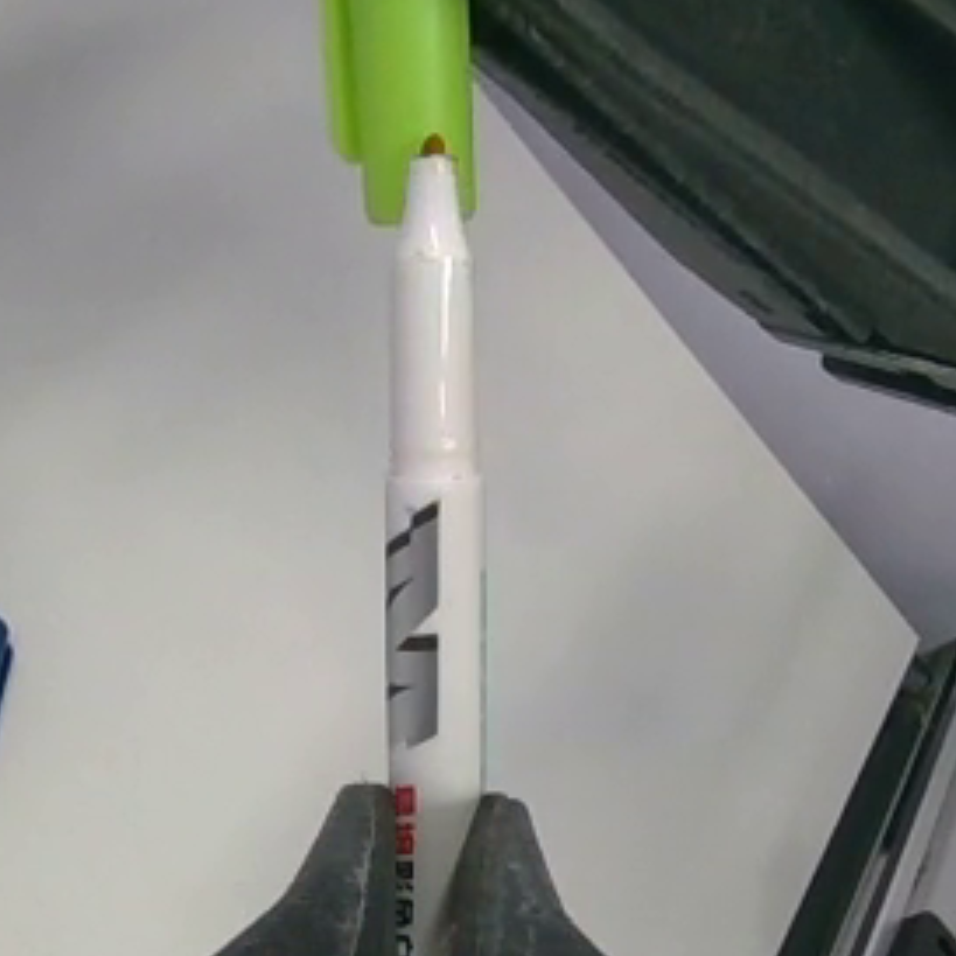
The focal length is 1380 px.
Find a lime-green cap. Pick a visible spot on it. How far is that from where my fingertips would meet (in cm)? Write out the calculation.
Where the fingertips would meet: at (515, 841), depth: about 14.9 cm
Lime-green cap: at (393, 12), depth: about 12.6 cm
Ahead = object depth - fingertip depth = 12.6 - 14.9 = -2.3 cm
Right of the fingertips: about -1.1 cm
Down from the fingertips: about -7.9 cm
Straight-line distance = sqrt(ahead^2 + right^2 + down^2) = sqrt((-2.3)^2 + (-1.1)^2 + (-7.9)^2) = 8.3 cm
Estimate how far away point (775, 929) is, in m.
0.495
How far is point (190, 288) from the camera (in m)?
0.439
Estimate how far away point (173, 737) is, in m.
0.366
